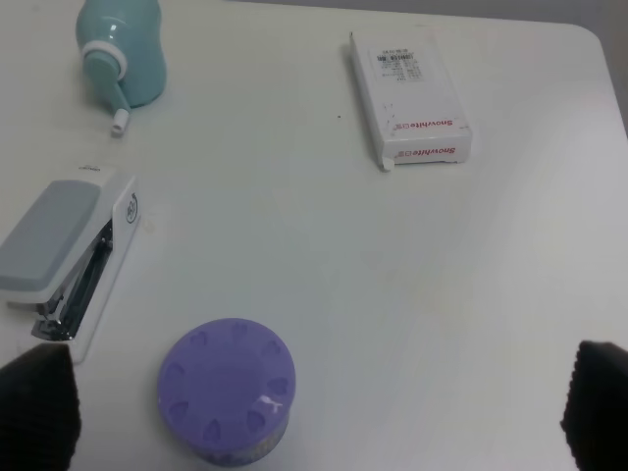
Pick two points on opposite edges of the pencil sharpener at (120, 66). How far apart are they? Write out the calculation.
True size ≈ 7.3 cm
Edges: (82, 70), (163, 62)
Size in pixels = √((163 - 82)² + (70 - 62)²) = 81 px
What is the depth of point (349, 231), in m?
0.457
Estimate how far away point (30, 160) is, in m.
0.496
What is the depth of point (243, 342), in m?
0.339
